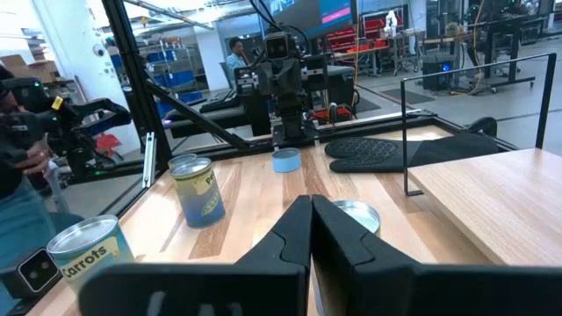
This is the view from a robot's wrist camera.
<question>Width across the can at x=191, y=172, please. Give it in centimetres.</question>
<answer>6.3</answer>
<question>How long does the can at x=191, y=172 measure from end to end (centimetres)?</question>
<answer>11.1</answer>
